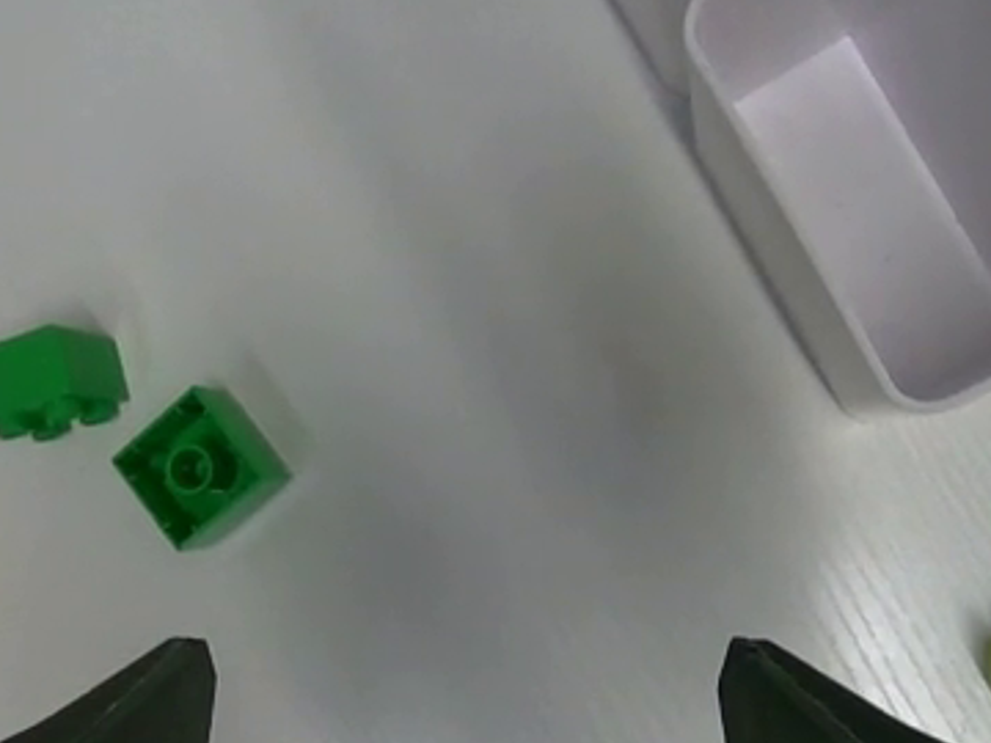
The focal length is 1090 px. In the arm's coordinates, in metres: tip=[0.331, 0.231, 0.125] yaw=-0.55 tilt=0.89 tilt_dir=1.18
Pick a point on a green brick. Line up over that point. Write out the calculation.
Green brick: pixel (205, 469)
Going straight down, the gripper lands at: (571, 601)
Error right in the picture ≈ -0.097 m
Error up in the picture ≈ 0.036 m
Picture right, in the arm's axes = (cos(yaw), sin(yaw)) = (cos(-0.55), sin(-0.55)) = (0.853, -0.523)
Picture up, in the arm's axes = (-sin(yaw), cos(yaw)) = (0.523, 0.853)
Move = error right × picture right + error up × picture up = -0.097 × (0.853, -0.523) + 0.036 × (0.523, 0.853) = (-0.064, 0.081) m
Target = tip + move = (0.331, 0.231) + (-0.064, 0.081) = (0.267, 0.312) m
Length of the move = √((-0.064)² + 0.081²) = 0.103 m
Lined up before the move (within 0.02 m)? 0.103 ≥ 0.02, so no
